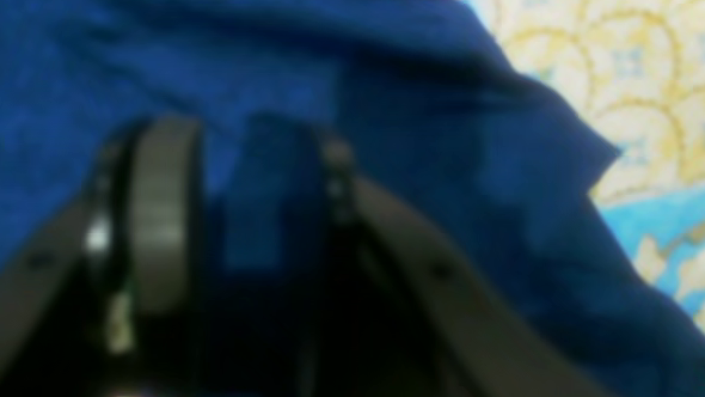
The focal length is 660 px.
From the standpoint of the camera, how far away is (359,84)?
18.5cm

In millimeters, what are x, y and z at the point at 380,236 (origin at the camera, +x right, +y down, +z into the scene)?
(3, 5, 94)

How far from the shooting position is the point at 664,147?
0.237 metres

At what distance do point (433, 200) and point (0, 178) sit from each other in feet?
0.388

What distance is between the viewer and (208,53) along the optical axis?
17.4 cm

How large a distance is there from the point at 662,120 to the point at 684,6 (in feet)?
0.120

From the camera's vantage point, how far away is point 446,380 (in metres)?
0.073

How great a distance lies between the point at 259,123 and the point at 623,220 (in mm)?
129

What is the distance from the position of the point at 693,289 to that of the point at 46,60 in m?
0.221

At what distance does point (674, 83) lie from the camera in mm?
235

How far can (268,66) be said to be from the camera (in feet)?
0.587

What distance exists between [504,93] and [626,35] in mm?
61

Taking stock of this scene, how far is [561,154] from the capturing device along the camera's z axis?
201mm

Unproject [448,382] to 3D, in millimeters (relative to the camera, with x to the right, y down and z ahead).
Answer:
(10, 20, 73)

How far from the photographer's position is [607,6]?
0.226 meters

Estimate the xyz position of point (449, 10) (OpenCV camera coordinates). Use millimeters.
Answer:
(26, -53, 191)

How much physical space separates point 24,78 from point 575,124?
0.162 m

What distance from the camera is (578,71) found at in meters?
0.227
